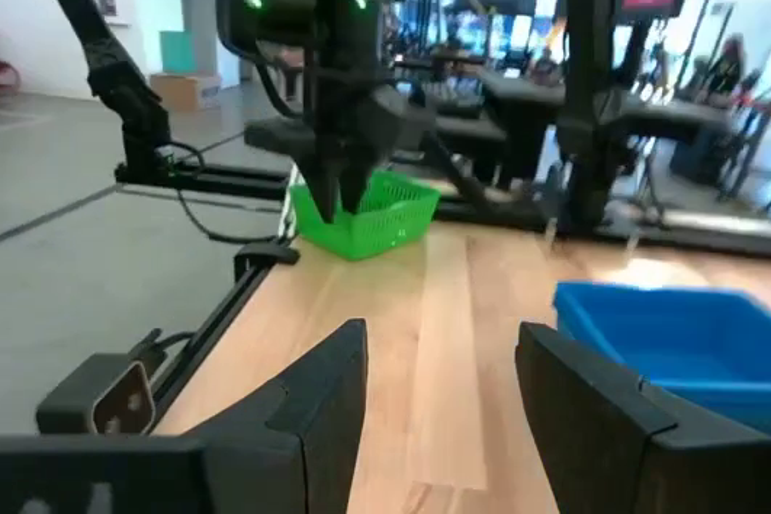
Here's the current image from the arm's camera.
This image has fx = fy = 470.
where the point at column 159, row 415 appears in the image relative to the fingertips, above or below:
below
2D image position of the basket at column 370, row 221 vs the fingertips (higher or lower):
higher
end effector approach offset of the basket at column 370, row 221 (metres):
0.362
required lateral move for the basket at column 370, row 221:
left
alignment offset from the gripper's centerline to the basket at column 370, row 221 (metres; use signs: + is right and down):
(-0.044, 0.079)
